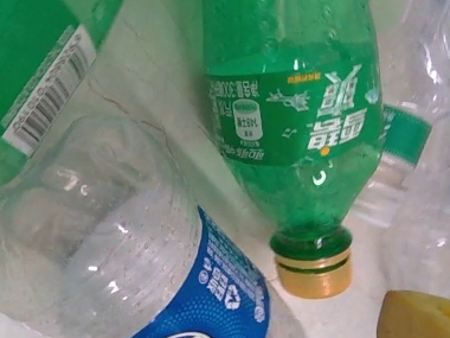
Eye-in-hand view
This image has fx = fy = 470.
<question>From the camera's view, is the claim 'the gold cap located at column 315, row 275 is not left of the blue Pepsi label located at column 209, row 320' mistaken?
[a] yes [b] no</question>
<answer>b</answer>
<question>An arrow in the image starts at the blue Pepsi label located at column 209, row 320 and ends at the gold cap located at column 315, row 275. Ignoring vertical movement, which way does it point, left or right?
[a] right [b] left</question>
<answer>a</answer>
